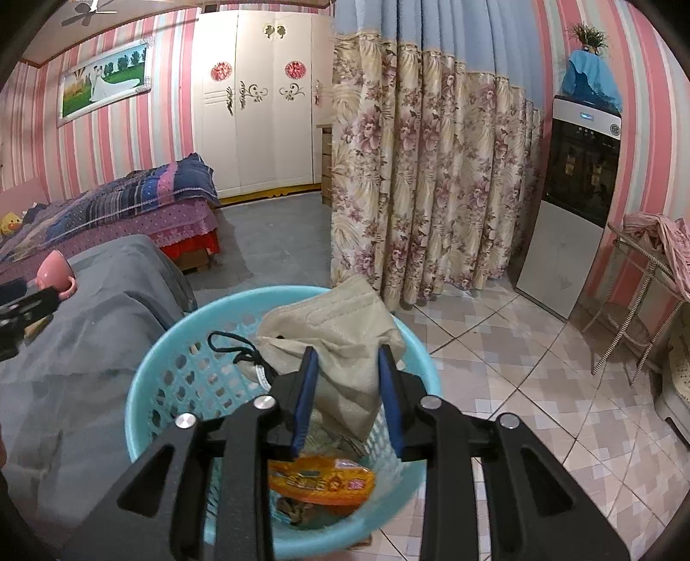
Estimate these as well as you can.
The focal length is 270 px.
Q: What is the depth value of point column 168, row 174, in mm? Format: JSON
A: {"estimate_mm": 1081}
Q: At what distance from the camera does point column 317, row 86 appear, in mm? Format: JSON
A: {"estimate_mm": 2213}
Q: Give me the range from the camera to point column 296, row 439. Report lengths in mm. Format: JSON
A: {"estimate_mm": 66}
Q: Depth-wise, which is further back, point column 404, row 291 or point column 410, row 173? Format: JSON
A: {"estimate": "point column 404, row 291"}
